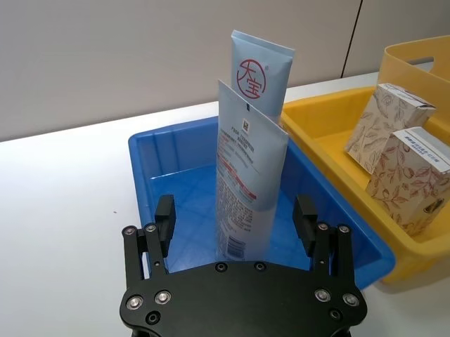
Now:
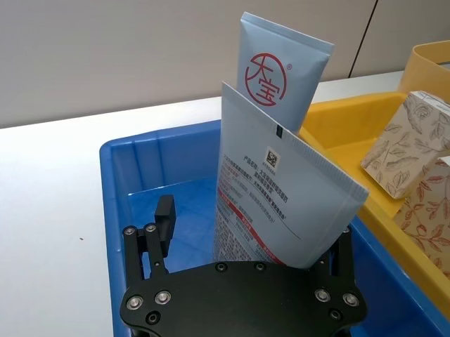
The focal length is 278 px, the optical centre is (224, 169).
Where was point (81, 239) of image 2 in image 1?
[114, 212]
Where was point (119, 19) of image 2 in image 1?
[138, 39]
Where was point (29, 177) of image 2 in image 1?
[71, 168]
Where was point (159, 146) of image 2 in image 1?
[174, 137]
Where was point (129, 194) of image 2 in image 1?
[152, 178]
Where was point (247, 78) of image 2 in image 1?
[238, 79]
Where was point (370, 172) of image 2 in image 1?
[352, 154]
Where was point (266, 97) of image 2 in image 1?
[253, 92]
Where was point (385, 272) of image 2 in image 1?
[345, 217]
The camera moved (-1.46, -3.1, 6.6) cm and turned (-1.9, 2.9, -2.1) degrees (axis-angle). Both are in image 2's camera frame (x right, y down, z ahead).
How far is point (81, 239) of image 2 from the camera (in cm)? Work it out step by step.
In image 1: (114, 212)
Lens distortion: small
Corrected for the turn = (114, 212) rotated by (1.9, -2.9, 2.1) degrees = (97, 199)
Shift in y = 199 - 239 = -40 px
Pixels from centre = 199 - 169 = 30 px
Depth = (focal length * move down - pixels from centre * move ahead) / shift = (278 * (-3.1) - 30 * 6.6) / (-40) = (-861.8 - 198) / (-40) = -1059.8 / (-40) = 26.5 cm
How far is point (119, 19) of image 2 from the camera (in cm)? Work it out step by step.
In image 1: (138, 39)
Lens distortion: small
Corrected for the turn = (138, 39) rotated by (1.9, -2.9, 2.1) degrees = (126, 22)
Shift in x = 126 - 119 = 7 px, too small to triangulate
Depth by eye ~ 34.1 cm
